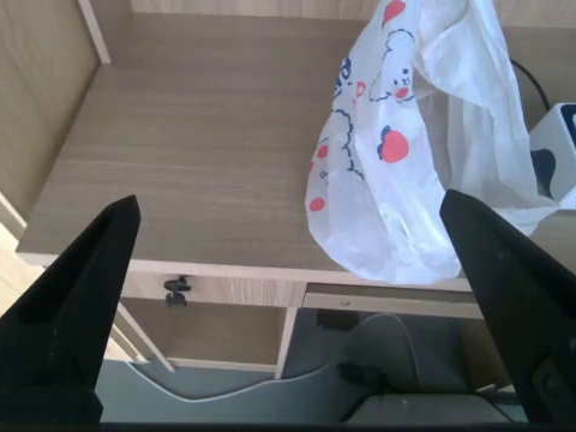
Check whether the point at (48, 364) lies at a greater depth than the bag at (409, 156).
Nope
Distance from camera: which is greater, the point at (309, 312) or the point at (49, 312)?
The point at (309, 312)
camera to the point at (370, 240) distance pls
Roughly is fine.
Approximately 37 cm
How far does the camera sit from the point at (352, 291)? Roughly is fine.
Approximately 52 cm
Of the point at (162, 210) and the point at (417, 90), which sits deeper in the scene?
The point at (417, 90)
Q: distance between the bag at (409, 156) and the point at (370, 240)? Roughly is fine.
Approximately 8 cm
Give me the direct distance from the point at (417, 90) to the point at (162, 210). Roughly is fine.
Approximately 35 cm
